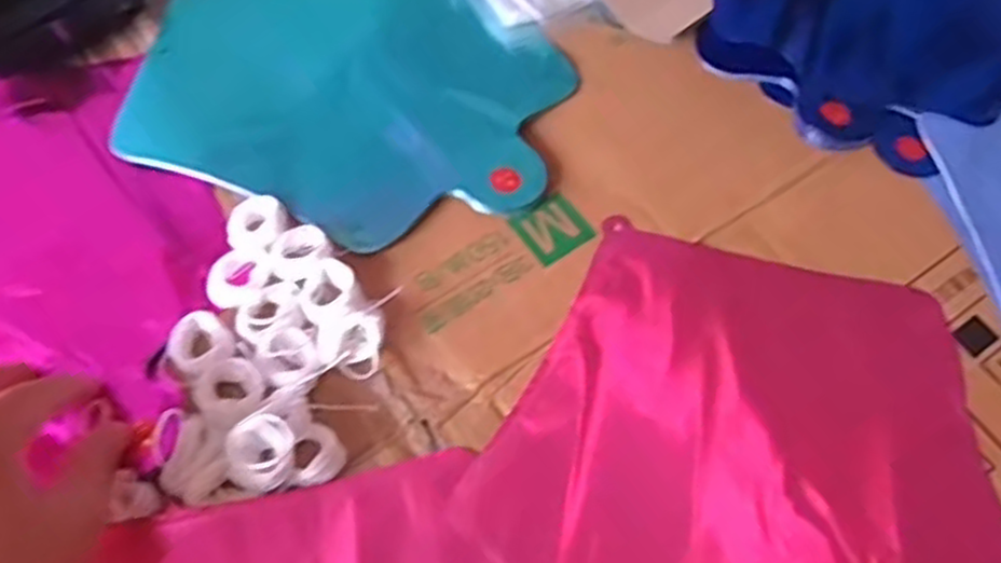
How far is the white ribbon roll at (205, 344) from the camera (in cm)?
37.1
